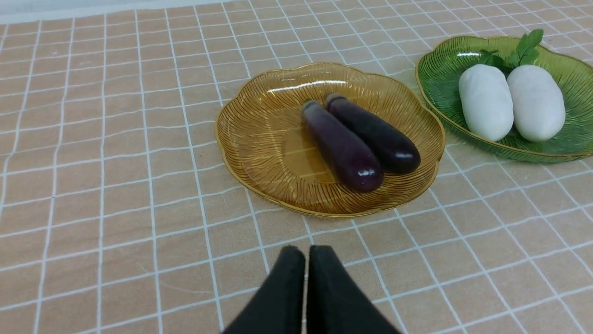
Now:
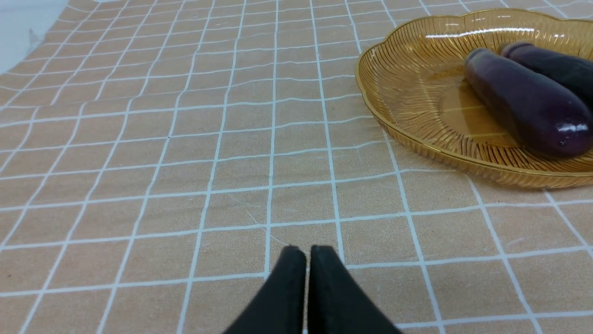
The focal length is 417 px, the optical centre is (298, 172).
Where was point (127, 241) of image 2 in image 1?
[35, 304]
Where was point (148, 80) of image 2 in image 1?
[19, 133]
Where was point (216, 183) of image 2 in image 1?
[105, 239]
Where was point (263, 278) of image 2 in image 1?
[157, 317]
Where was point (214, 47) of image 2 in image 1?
[81, 91]
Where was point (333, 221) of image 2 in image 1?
[207, 261]
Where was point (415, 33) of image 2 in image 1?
[262, 86]
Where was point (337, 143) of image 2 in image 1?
[206, 190]
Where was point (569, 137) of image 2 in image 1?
[366, 179]
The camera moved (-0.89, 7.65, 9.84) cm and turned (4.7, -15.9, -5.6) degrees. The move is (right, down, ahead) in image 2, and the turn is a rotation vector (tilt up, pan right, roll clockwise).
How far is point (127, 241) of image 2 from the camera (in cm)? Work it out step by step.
In image 1: (35, 304)
Lens distortion: small
Corrected for the turn = (35, 304) rotated by (-4.7, 15.9, 5.6) degrees = (160, 305)
Parallax in y = 305 - 241 = 64 px
Pixels from centre = 305 - 172 = 133 px
Depth = (focal length * move down - pixels from centre * move ahead) / parallax = (417 * 7.65 - 133 * 9.84) / 64 = (3190.05 - 1308.72) / 64 = 1881.33 / 64 = 29.4 cm
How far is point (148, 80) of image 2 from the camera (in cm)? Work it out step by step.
In image 1: (19, 133)
Lens distortion: small
Corrected for the turn = (19, 133) rotated by (-4.7, 15.9, 5.6) degrees = (167, 152)
Parallax in y = 152 - 80 = 72 px
Pixels from centre = 152 - 172 = -20 px
Depth = (focal length * move down - pixels from centre * move ahead) / parallax = (417 * 7.65 - (-20) * 9.84) / 72 = (3190.05 - (-196.8)) / 72 = 3386.85 / 72 = 47.0 cm
